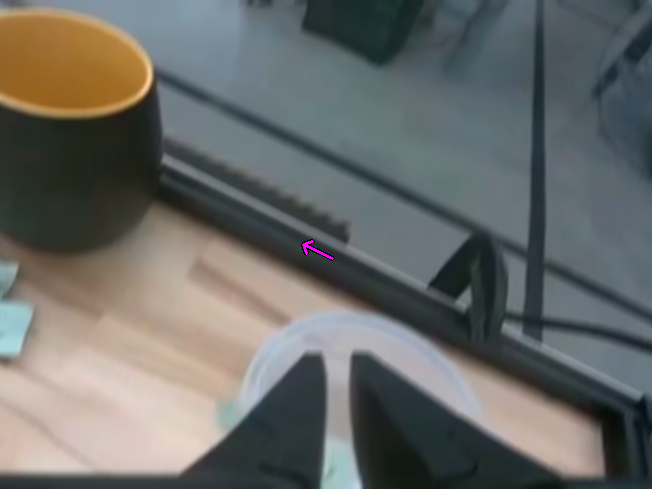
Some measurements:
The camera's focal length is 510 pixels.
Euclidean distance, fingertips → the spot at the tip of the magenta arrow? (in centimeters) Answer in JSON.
{"value_cm": 24.0}

